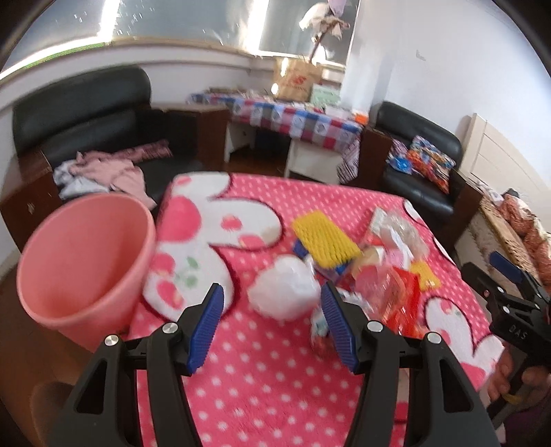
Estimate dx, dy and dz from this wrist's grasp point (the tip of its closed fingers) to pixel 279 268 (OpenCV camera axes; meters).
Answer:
(0.005, -0.004, 0.057)

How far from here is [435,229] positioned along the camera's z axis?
3.536 feet

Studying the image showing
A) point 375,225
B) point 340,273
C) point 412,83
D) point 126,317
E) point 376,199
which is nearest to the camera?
point 126,317

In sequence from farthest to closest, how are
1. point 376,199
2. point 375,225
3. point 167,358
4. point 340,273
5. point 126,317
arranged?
point 376,199 → point 375,225 → point 340,273 → point 126,317 → point 167,358

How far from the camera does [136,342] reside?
0.067 metres

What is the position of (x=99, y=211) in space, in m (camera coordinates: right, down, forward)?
(-0.279, -0.036, 0.254)

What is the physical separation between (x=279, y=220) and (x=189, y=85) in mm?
1635

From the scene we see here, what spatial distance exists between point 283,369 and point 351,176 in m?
1.215

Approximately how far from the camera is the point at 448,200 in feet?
3.302

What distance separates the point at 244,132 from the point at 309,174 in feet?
2.338

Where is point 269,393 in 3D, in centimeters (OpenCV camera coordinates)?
(-0.4, 13.5, 14.2)

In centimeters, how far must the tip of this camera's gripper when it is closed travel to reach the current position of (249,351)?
8.5

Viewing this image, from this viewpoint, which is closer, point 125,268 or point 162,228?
point 162,228

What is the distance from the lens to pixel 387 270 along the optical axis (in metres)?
0.206

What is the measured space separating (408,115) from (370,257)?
1.723 metres

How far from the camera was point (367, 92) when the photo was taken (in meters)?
1.333

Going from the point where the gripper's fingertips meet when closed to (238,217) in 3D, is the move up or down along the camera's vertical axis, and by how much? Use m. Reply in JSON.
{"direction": "up", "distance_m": 0.059}

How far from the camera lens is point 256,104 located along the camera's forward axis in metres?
1.220

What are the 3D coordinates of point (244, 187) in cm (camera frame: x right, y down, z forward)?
(-5.1, -7.9, 36.2)

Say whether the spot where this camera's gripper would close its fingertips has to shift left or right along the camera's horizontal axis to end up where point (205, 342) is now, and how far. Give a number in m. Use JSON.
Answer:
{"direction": "left", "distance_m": 0.030}

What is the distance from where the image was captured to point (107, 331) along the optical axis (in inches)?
6.12

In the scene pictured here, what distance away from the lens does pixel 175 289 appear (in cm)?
20.0

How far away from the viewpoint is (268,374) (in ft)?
0.511

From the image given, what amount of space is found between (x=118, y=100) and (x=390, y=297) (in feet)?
4.090

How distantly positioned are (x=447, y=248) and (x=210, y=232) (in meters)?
1.531

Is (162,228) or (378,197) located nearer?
(162,228)

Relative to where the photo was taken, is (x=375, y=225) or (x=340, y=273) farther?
(x=375, y=225)
